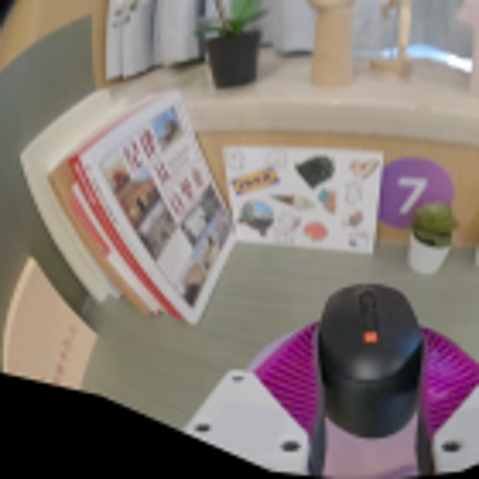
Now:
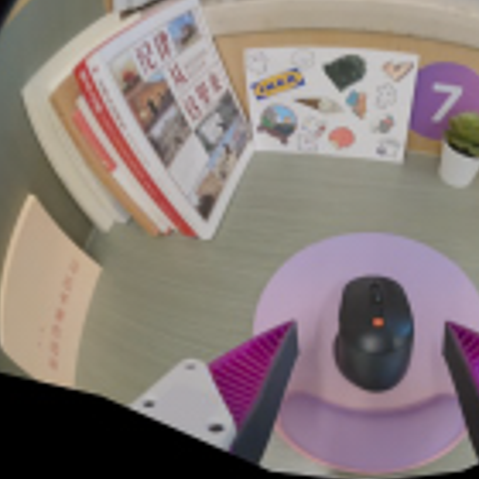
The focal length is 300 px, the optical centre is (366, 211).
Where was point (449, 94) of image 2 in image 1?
[415, 186]
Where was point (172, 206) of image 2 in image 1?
[161, 293]
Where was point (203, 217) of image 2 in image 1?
[189, 304]
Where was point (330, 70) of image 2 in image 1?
[301, 169]
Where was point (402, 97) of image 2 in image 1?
[368, 193]
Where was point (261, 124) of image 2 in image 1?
[241, 217]
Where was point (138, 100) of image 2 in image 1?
[128, 199]
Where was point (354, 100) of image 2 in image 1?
[325, 197]
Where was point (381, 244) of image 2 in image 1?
hidden
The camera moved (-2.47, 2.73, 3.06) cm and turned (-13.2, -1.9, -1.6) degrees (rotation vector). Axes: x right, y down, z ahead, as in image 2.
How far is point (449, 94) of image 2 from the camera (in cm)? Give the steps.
Match in image 1: (415, 186)
Lens distortion: too large to triangulate
Estimated depth ≈ 34.9 cm
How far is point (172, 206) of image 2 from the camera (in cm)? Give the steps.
Match in image 1: (161, 293)
Lens distortion: too large to triangulate
Estimated depth ≈ 27.0 cm
